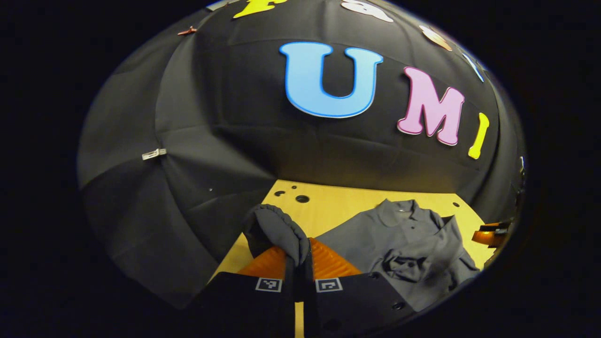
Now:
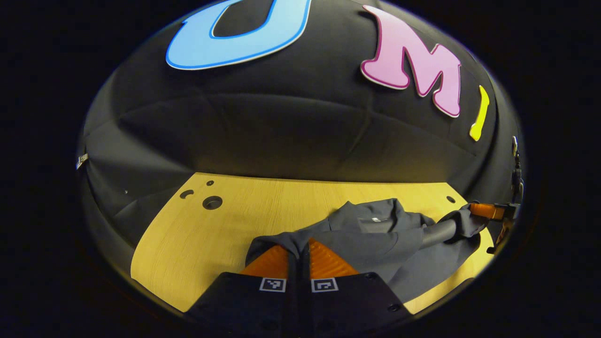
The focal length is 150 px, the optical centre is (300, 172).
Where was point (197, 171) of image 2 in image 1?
[279, 178]
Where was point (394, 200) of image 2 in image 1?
[413, 200]
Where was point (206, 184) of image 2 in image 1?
[291, 187]
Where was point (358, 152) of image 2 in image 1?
[392, 171]
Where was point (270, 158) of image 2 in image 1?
[342, 173]
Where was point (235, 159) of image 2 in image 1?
[318, 172]
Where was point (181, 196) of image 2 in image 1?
[275, 194]
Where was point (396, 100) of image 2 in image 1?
[415, 140]
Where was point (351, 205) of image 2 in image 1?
[387, 202]
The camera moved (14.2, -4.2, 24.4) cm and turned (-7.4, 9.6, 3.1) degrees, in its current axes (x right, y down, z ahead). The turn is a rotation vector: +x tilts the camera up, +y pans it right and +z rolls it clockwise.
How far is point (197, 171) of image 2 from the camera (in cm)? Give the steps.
Same point in image 1: (279, 178)
Lens distortion: too large to triangulate
Depth ≈ 40.8 cm
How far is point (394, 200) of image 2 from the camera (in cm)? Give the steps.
Same point in image 1: (413, 200)
Lens distortion: too large to triangulate
Depth ≈ 35.6 cm
